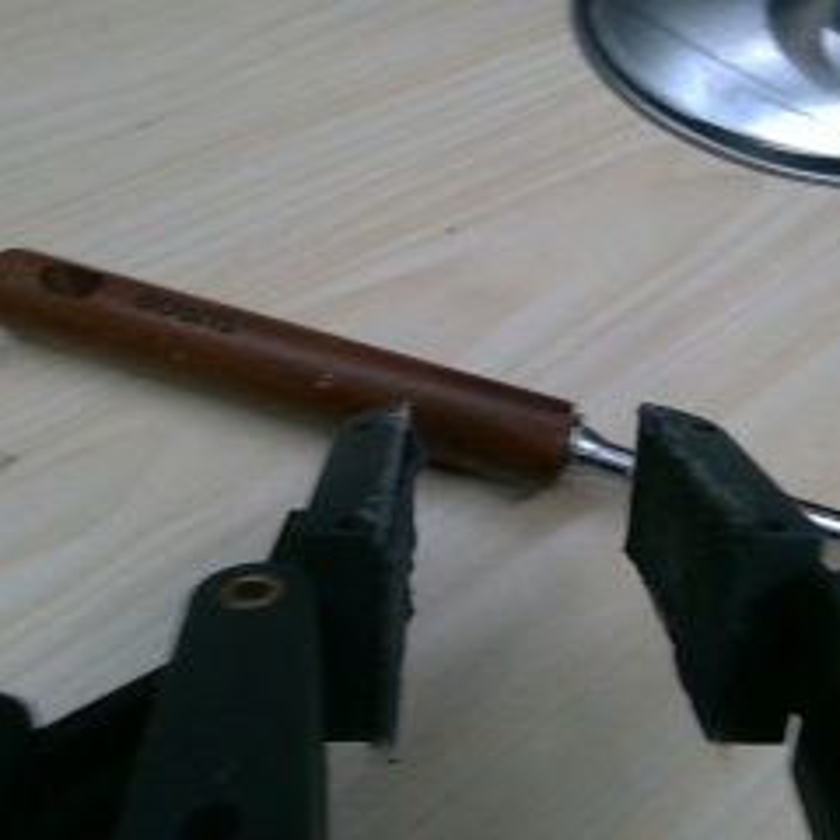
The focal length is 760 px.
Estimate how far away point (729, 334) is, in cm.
17.6
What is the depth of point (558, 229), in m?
0.19
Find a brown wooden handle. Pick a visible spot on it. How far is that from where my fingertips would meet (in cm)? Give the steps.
Where the fingertips would meet: at (523, 470), depth ≈ 11.4 cm
Brown wooden handle: at (491, 428), depth ≈ 14.3 cm
Forward = object depth - fingertip depth = 14.3 - 11.4 = 2.9 cm
Right of the fingertips ≈ -0.3 cm
Down from the fingertips ≈ -0.6 cm
Straight-line distance = √(forward² + right² + down²) = √(2.9² + (-0.3)² + (-0.6)²) = 3.0 cm
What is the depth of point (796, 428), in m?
0.16
